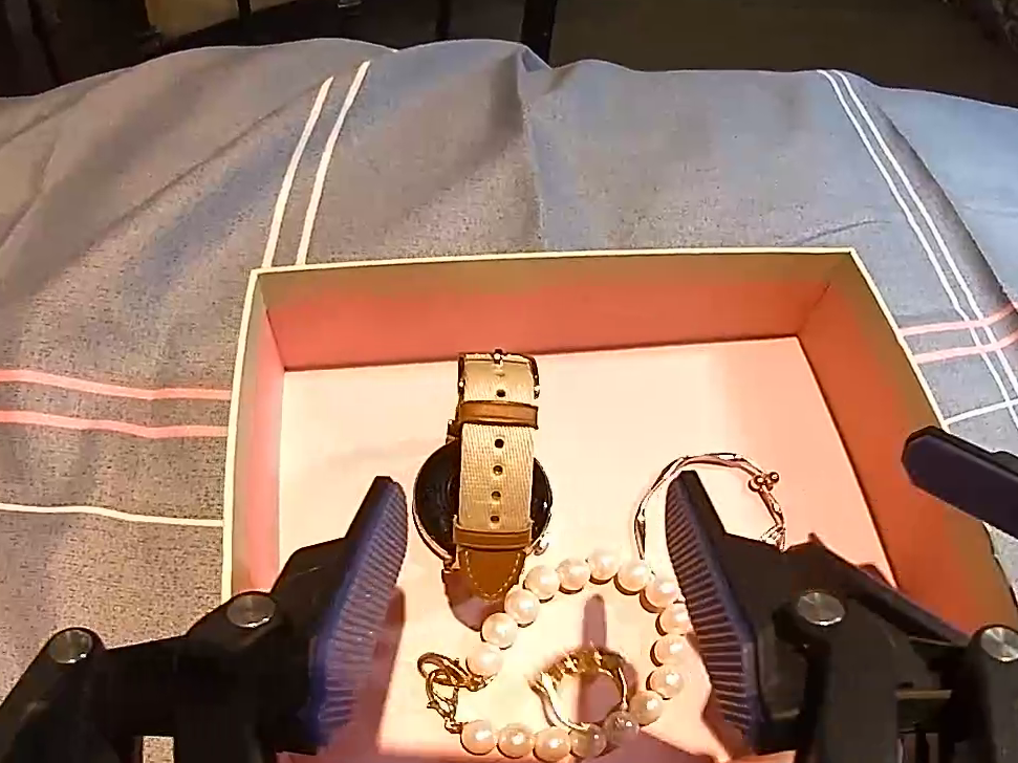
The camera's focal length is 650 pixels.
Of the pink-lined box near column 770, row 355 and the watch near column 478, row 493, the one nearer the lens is the watch.
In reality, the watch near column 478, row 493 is 37mm wide.
